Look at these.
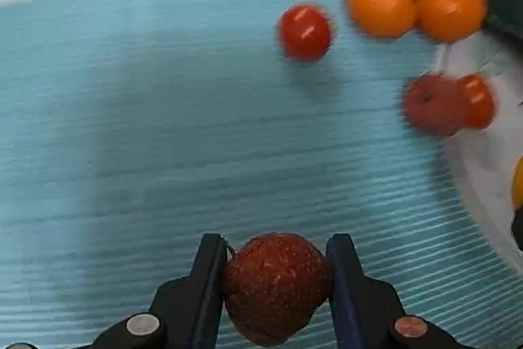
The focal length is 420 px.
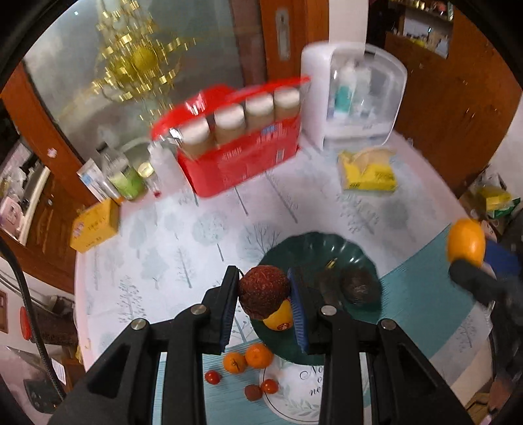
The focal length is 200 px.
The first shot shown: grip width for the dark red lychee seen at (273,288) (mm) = 28
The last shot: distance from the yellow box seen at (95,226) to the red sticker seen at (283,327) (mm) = 527
